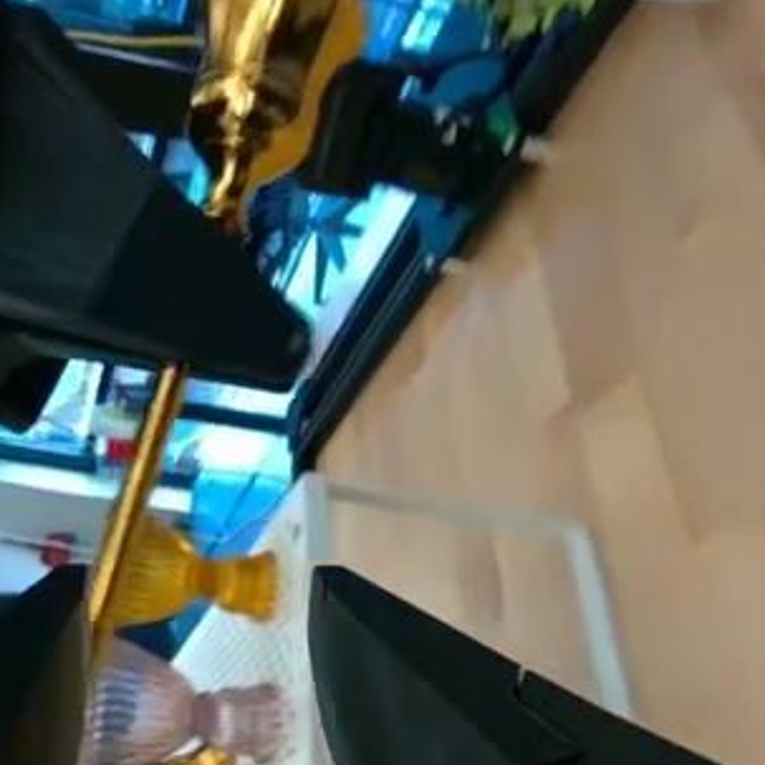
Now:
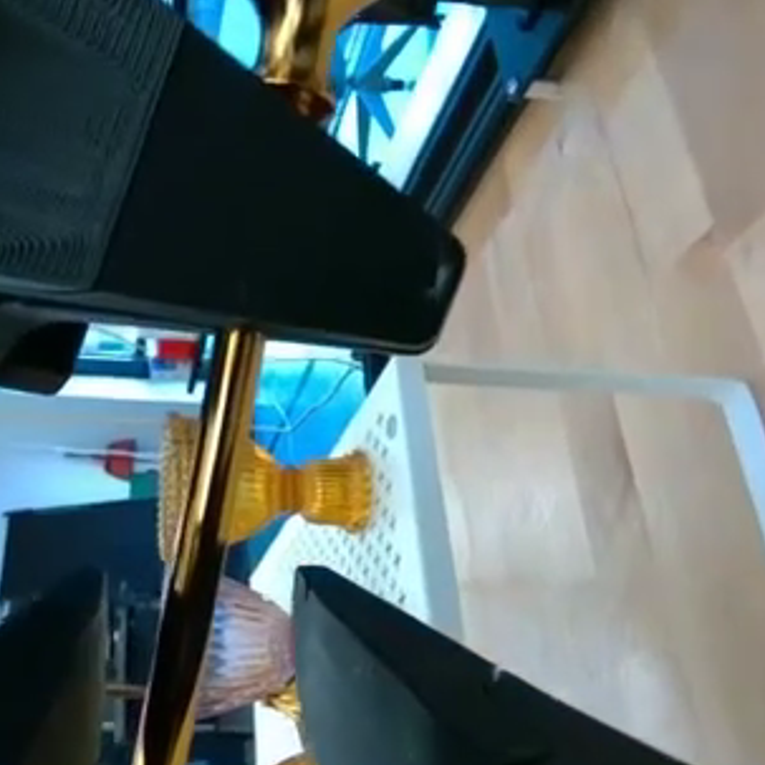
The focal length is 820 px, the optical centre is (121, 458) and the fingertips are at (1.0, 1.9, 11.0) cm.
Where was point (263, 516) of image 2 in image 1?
[182, 599]
